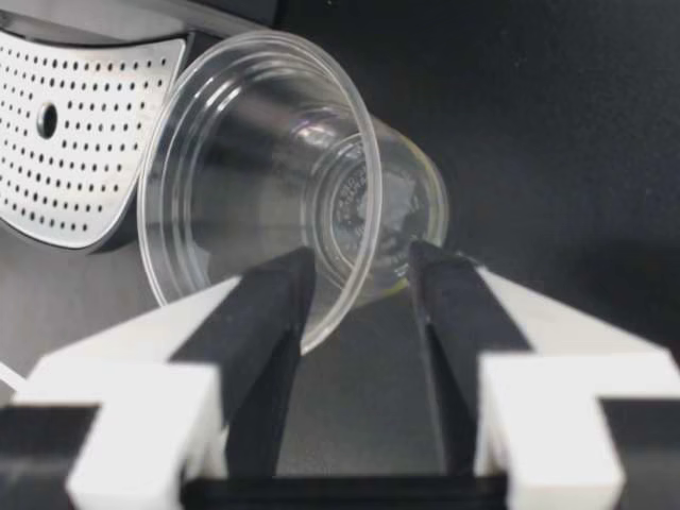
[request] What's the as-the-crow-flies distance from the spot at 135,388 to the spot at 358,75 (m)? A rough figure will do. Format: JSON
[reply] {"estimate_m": 0.20}
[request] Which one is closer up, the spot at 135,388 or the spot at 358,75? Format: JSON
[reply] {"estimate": "spot at 135,388"}
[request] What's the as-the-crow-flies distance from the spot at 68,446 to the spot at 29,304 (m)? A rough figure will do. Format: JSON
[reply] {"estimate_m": 0.37}
